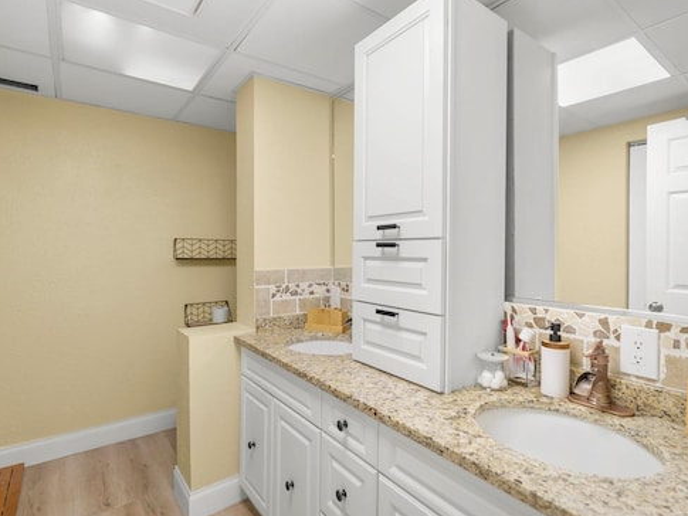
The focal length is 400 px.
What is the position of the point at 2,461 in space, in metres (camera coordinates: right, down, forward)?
(-2.03, 1.22, 2.64)

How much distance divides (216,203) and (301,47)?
1.68 meters

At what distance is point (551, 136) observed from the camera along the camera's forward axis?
1.32 meters

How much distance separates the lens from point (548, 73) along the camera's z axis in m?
1.34

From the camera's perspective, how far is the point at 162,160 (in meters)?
3.09

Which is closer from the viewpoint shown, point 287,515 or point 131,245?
point 287,515

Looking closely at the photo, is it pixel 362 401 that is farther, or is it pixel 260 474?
pixel 260 474

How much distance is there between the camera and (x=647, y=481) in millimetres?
748

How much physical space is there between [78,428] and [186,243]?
55.3 inches

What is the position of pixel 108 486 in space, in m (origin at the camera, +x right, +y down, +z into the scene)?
(-1.33, 1.30, 2.45)

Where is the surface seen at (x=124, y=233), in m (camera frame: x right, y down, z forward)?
(-1.53, -0.18, 2.98)

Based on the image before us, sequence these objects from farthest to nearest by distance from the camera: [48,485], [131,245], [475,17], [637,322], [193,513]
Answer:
[131,245]
[48,485]
[193,513]
[475,17]
[637,322]

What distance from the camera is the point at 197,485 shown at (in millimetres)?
2143

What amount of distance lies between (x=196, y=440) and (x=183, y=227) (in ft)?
5.35

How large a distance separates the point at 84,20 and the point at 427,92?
159cm

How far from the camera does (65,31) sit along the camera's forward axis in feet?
6.35

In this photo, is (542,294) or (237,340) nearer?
(542,294)

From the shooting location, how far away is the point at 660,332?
1.03 metres

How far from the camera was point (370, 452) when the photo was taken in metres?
1.20

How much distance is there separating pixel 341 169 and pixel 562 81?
1.51 m

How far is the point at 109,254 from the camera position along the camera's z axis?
294cm

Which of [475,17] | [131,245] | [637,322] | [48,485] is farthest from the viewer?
[131,245]

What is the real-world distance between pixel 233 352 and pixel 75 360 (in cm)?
133
